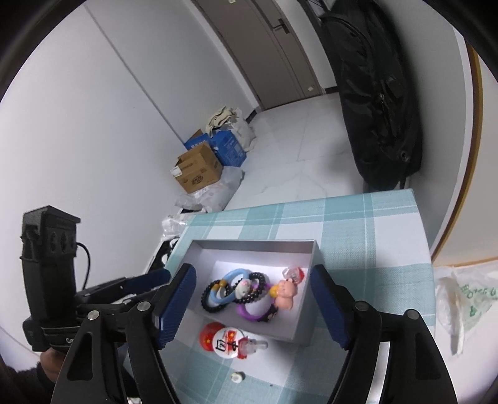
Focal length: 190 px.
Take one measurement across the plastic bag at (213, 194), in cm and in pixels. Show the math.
Actual size ≈ 41.0 cm
Edge pixels: (191, 209), (243, 175)
Apparent size = √((243 - 191)² + (209 - 175)²) = 62 px
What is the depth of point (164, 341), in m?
0.061
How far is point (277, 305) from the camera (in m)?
0.199
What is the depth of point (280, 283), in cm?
20.5
